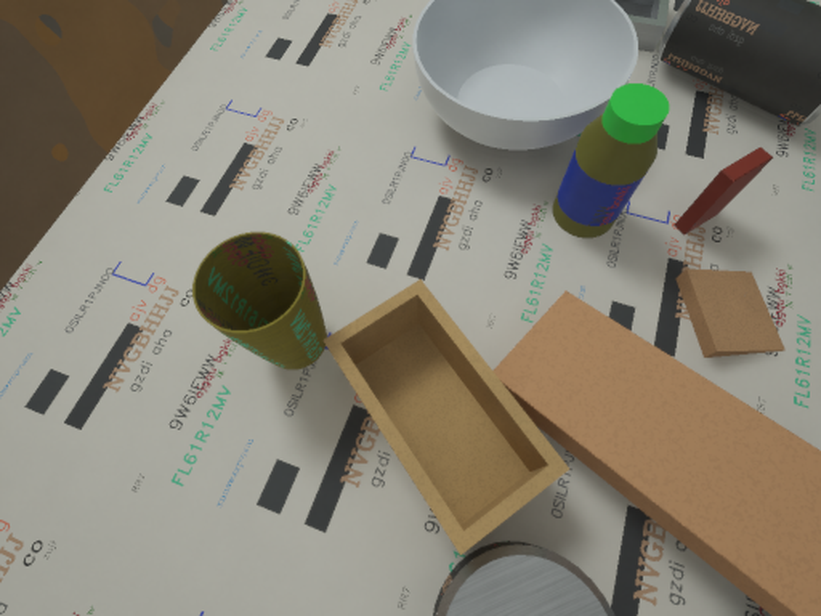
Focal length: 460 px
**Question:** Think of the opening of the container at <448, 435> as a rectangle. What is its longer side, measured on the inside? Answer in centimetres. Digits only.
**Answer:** 10.8

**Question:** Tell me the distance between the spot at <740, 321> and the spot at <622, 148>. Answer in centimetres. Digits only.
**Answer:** 13.4

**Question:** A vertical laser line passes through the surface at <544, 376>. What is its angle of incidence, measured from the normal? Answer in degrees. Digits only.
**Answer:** 9

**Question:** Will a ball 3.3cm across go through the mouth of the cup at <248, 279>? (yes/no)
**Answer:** Yes.

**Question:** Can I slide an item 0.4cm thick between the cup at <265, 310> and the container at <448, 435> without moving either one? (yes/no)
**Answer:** Yes.

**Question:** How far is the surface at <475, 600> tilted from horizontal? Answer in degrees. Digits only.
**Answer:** 0

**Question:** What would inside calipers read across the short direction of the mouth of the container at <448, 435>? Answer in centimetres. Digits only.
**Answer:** 4.9

